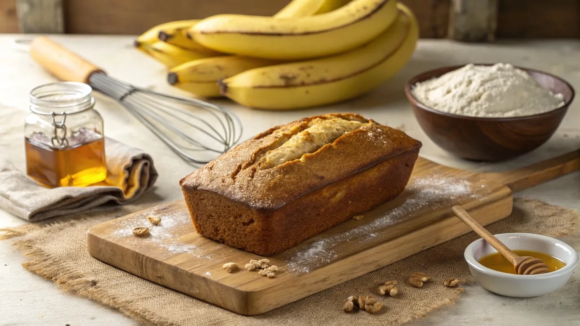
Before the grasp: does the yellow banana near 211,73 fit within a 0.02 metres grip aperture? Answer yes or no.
No
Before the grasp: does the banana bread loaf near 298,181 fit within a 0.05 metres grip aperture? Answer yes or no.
No
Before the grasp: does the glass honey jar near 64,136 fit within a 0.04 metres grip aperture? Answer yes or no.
No
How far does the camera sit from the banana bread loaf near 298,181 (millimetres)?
811 millimetres
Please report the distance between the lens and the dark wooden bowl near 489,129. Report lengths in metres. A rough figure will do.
0.95 metres
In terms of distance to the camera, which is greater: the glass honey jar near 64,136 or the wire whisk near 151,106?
The wire whisk
